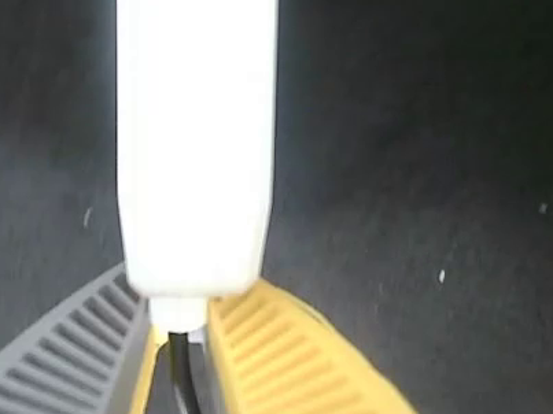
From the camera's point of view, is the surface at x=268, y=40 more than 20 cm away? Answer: no
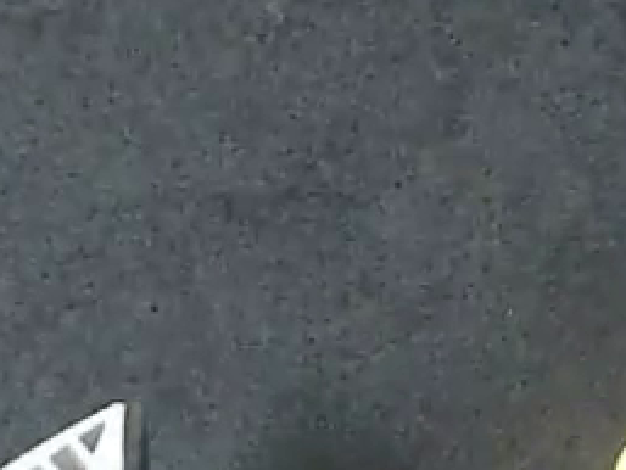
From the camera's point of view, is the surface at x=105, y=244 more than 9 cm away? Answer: yes
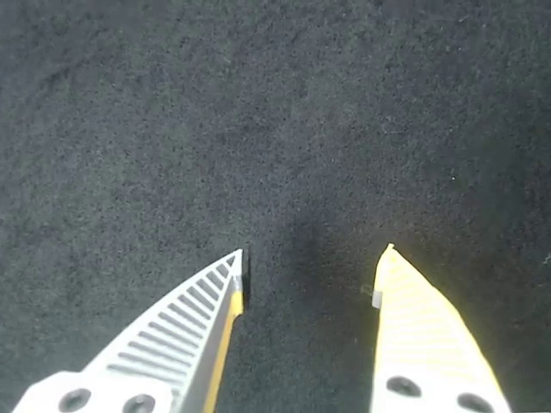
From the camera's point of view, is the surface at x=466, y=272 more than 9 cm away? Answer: yes
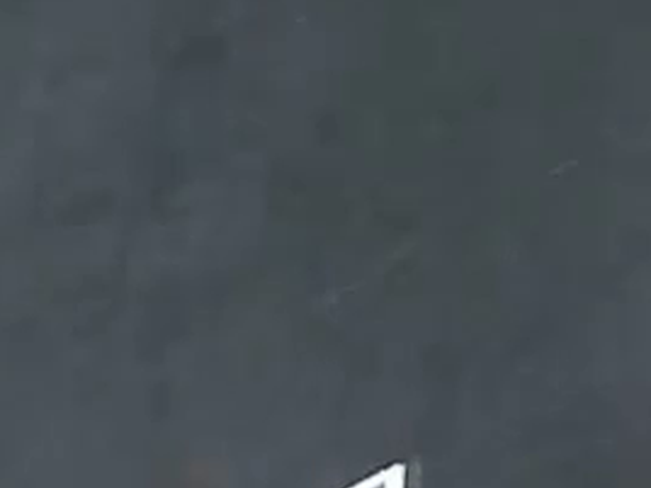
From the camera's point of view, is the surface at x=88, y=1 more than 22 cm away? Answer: yes
